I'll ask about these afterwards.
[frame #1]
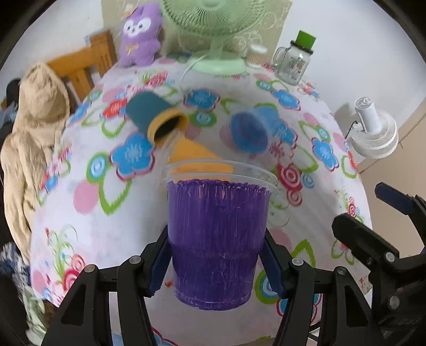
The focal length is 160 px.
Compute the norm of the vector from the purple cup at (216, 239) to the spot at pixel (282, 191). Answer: 193 millimetres.
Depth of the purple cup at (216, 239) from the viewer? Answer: 74 millimetres.
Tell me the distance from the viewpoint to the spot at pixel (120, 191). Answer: 208 millimetres.
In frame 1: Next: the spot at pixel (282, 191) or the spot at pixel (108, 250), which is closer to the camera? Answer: The spot at pixel (108, 250).
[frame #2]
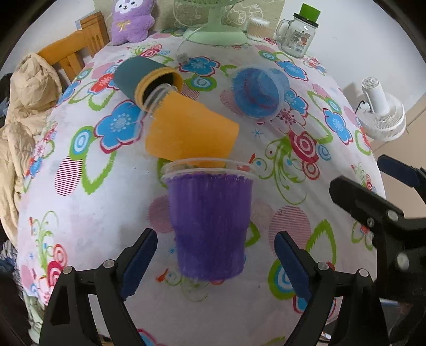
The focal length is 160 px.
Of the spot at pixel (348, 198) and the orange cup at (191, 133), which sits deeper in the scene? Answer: The orange cup at (191, 133).
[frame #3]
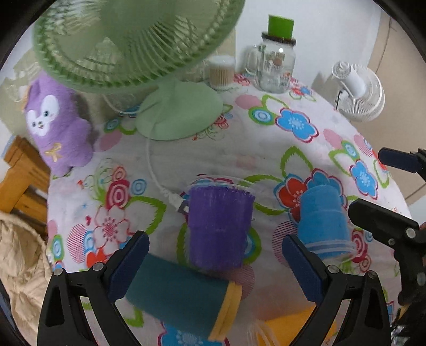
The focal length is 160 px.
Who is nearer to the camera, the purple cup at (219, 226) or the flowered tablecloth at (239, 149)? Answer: The purple cup.
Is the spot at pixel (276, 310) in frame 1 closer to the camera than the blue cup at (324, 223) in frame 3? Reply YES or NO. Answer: NO.
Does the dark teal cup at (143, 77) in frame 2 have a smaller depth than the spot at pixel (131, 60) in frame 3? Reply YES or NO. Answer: NO.
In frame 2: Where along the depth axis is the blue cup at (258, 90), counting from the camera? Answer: 189 millimetres.
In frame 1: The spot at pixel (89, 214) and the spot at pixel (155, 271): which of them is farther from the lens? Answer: The spot at pixel (89, 214).
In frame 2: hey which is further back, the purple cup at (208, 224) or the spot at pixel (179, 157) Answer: The spot at pixel (179, 157).
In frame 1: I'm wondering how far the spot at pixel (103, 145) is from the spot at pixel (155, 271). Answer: 263 millimetres.
